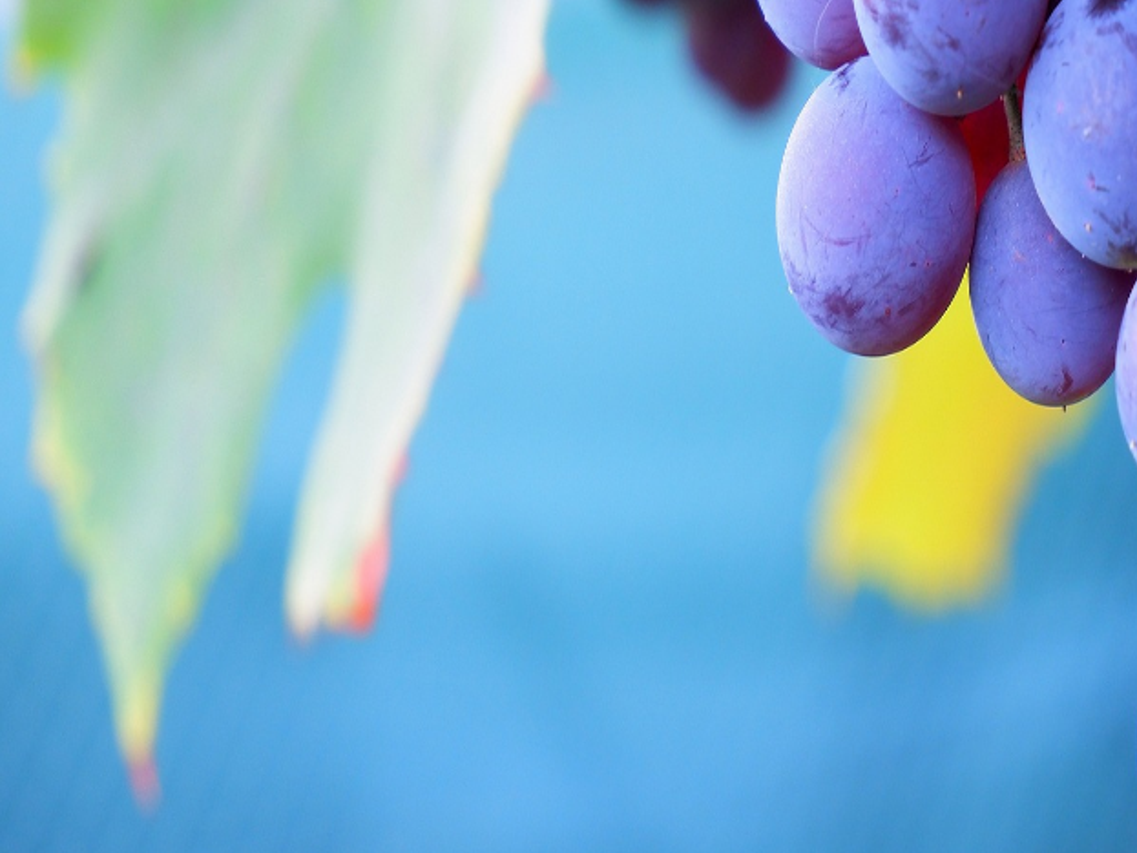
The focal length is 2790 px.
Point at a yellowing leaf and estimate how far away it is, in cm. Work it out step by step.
Position in the image: (933, 470)
Opposite edges: (880, 587), (966, 291)
Span in pixels = sqrt((966 - 880)^2 + (587 - 291)^2) = 308 px
Real span ≈ 3.4 cm
Distance from the camera = focal length * real span / span in pixels = 2790 * 3.4 / 308 = 30.8 cm
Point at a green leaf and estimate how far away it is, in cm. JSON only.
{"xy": [269, 68], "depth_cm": 23.0}
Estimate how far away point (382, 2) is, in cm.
22.2
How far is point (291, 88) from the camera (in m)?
0.23
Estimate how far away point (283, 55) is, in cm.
22.9
